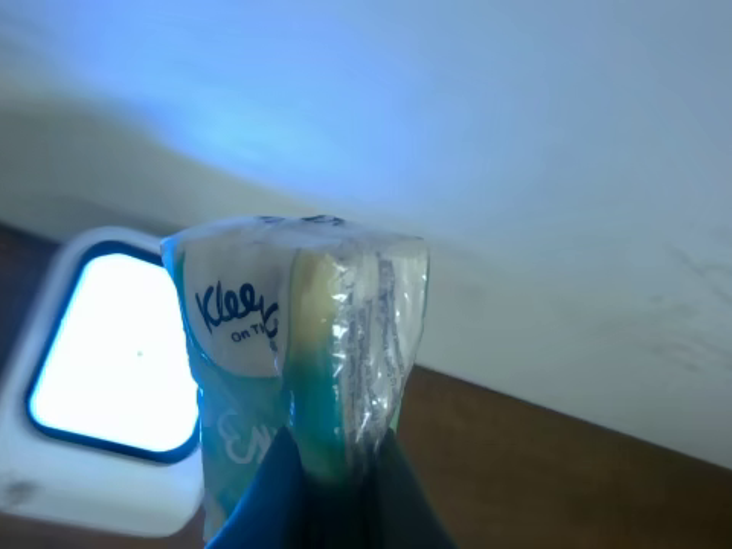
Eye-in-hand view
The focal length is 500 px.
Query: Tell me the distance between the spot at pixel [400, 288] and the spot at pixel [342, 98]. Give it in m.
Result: The 3D distance between the spot at pixel [400, 288] and the spot at pixel [342, 98] comes to 0.140 m.
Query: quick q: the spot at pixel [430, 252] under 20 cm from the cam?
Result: No.
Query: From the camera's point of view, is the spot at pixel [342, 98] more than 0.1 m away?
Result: Yes.
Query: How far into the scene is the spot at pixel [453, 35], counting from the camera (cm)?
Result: The camera is separated from the spot at pixel [453, 35] by 17.7 cm.
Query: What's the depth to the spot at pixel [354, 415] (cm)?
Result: From where the picture was taken, the spot at pixel [354, 415] is about 7.3 cm away.
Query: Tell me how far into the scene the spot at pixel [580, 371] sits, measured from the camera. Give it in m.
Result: The spot at pixel [580, 371] appears at a camera distance of 0.373 m.
